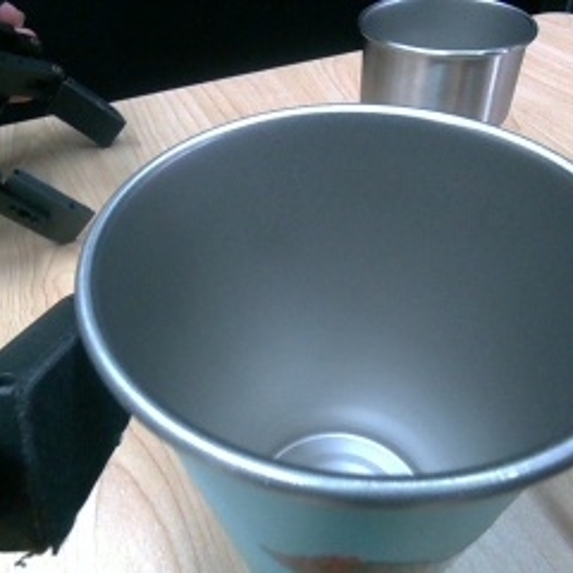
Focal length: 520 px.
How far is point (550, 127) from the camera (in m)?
0.327
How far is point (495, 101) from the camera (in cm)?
22.3
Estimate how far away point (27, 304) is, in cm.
23.0
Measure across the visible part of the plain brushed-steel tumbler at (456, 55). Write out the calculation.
True size ≈ 6.5 cm
Opposite edges: (367, 40), (520, 66)
Size in the image = √((520 - 367)² + (66 - 40)²) = 155 px
